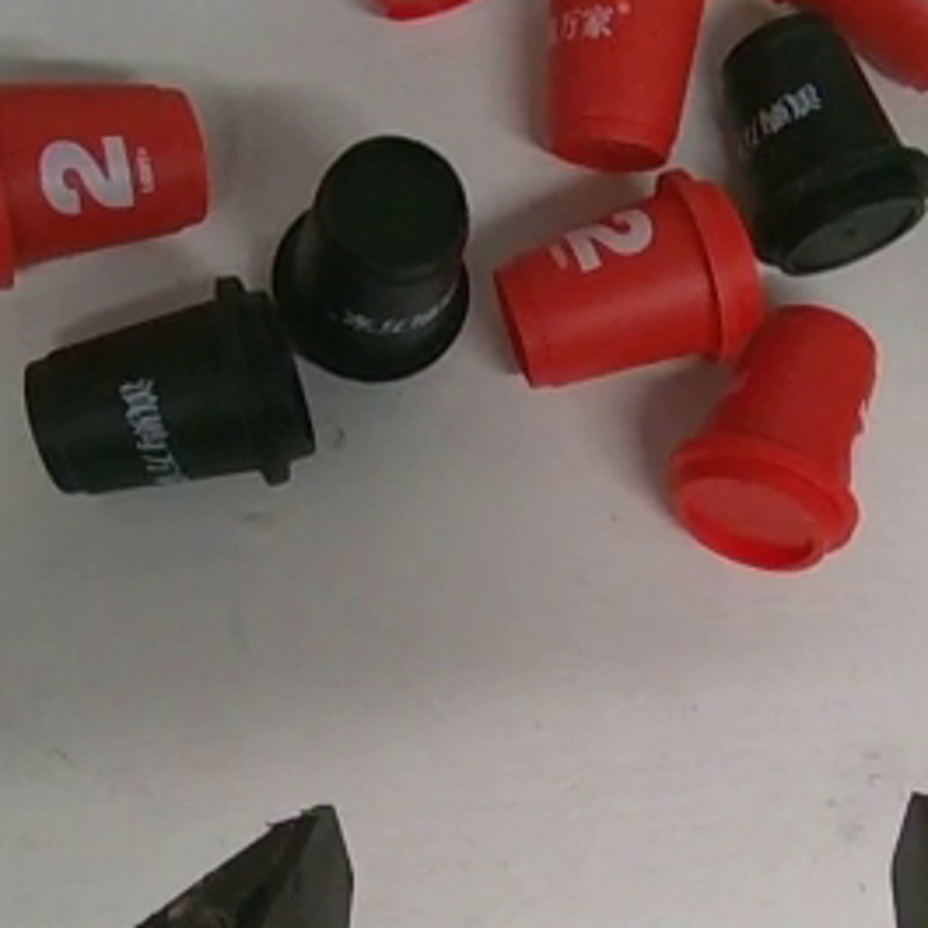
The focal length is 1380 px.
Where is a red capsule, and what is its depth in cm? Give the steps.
Pixel: (768, 442)
Edge pixels: (724, 554), (866, 338)
Size in pixels = sqrt((866 - 724)**2 + (554 - 338)**2) = 258 px
Actual size ~ 4.8 cm
Distance = focal length * actual size / size in pixels = 1380 * 4.8 / 258 = 25.7 cm
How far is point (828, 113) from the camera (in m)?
0.25
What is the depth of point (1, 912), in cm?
24.2
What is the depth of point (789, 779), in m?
0.27
